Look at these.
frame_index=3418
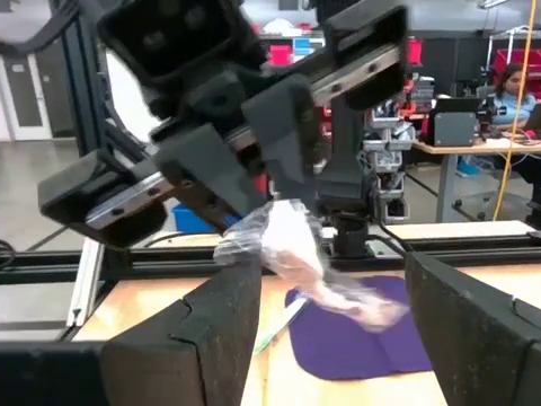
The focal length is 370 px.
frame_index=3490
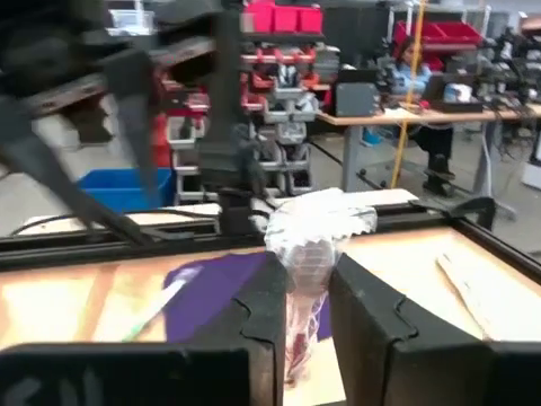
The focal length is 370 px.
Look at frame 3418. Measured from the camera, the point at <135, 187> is 0.2 metres away.
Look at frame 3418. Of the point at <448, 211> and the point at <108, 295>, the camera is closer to the point at <108, 295>.
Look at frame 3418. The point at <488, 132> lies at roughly 2.2 metres from the camera.
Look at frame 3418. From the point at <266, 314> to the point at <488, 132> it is 2.3 metres.
